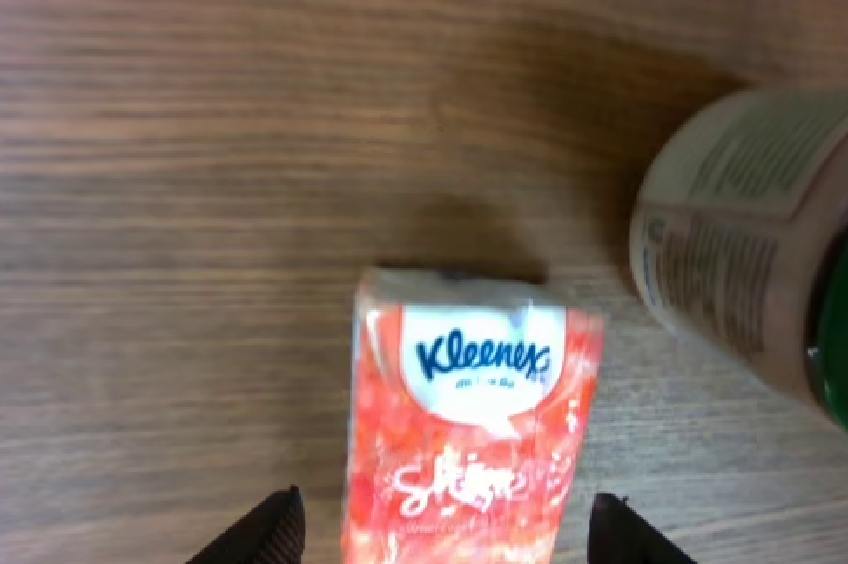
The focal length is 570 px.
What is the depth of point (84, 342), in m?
0.123
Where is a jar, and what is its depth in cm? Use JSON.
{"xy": [821, 232], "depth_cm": 8.7}
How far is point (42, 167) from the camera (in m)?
0.110
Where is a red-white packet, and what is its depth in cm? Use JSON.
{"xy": [476, 349], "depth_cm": 11.1}
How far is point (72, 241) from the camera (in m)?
0.116
